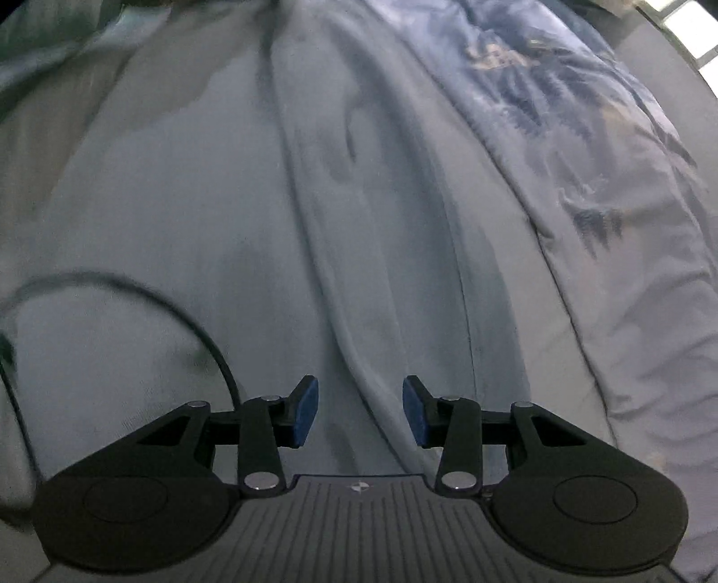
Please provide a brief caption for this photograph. Robotic gripper above pale fabric
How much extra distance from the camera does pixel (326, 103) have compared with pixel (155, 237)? 10.0 cm
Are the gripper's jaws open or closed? The gripper's jaws are open.
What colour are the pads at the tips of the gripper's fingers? The pads at the tips of the gripper's fingers are blue.
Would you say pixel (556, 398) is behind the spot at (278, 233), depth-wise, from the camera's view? yes
